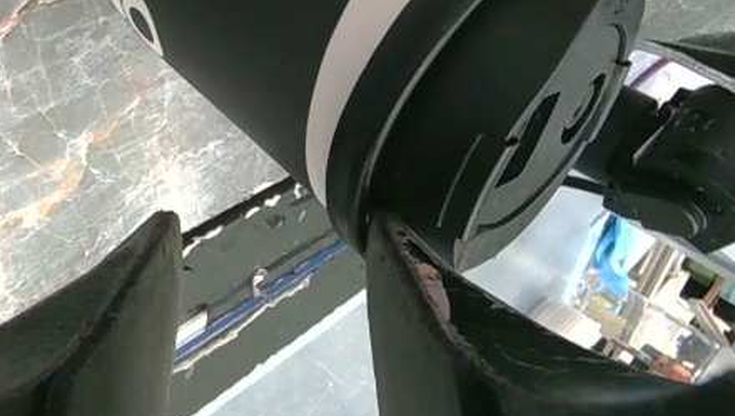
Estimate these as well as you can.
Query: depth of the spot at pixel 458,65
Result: 12.7 centimetres from the camera.
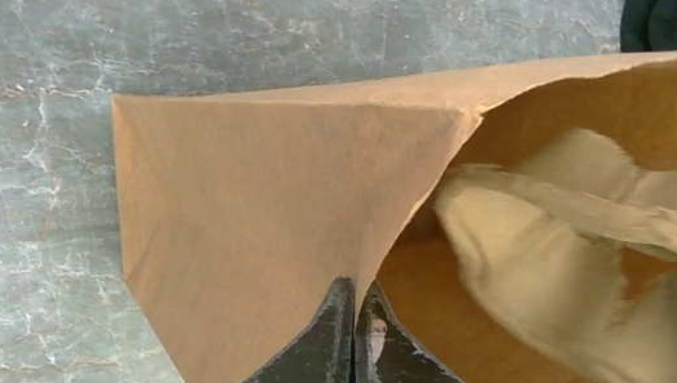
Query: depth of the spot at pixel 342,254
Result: 14.1 centimetres from the camera.
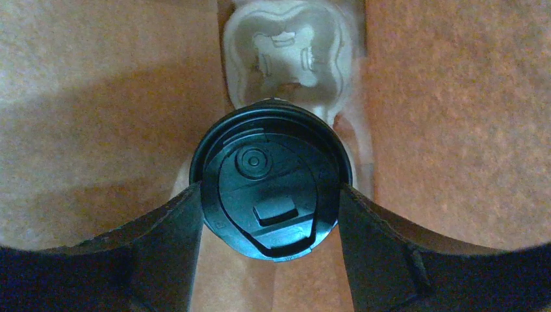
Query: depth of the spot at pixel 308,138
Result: 13.9 centimetres from the camera.
